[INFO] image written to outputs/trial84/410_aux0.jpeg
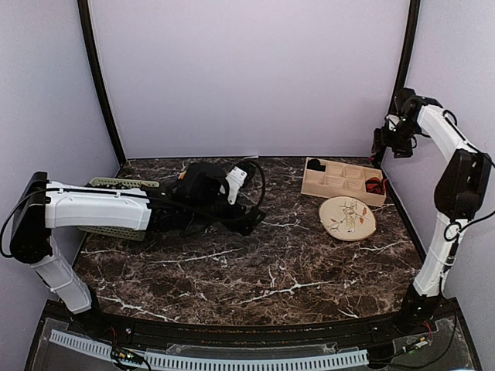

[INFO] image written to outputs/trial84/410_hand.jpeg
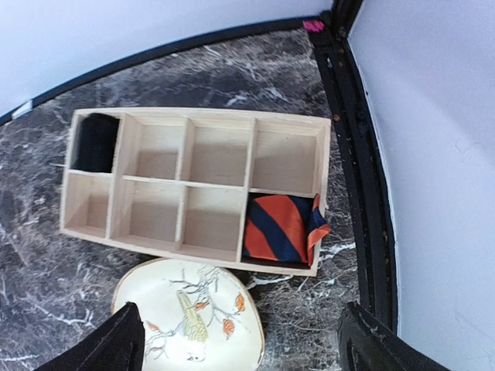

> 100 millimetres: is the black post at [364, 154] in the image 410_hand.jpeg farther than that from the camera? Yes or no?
Yes.
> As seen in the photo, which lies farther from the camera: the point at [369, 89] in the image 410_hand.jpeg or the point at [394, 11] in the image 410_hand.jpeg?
point at [369, 89] in the image 410_hand.jpeg
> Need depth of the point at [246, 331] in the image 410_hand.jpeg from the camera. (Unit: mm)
285
